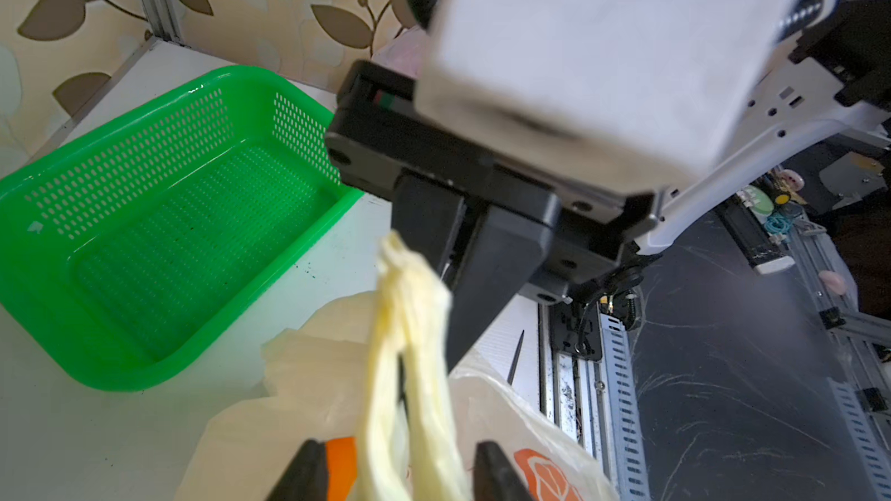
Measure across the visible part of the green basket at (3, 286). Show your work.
Actual size ≈ 26.1 cm
Opposite edges: (92, 131), (254, 301)
Apparent size = √((254 - 92)² + (301 - 131)²) = 235 px
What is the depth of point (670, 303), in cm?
57.7
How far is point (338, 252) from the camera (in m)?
0.513
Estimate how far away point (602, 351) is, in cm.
50.4
